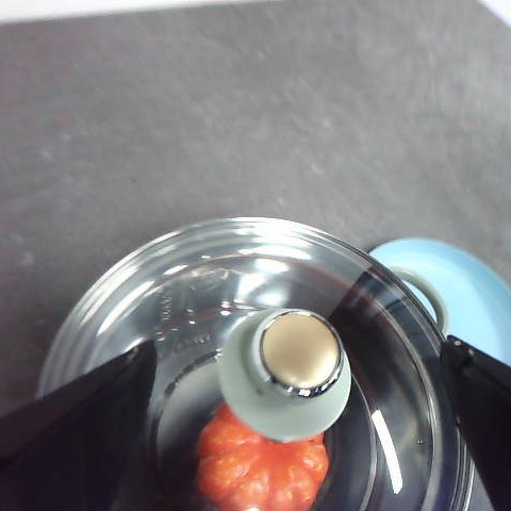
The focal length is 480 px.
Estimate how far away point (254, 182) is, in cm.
54.3
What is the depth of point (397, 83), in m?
0.728
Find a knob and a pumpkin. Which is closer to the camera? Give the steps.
Knob: pixel (286, 373), depth ≈ 22.2 cm
Pumpkin: pixel (261, 468), depth ≈ 26.2 cm
Comparison: 22.2 < 26.2
Answer: knob
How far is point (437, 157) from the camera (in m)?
0.653
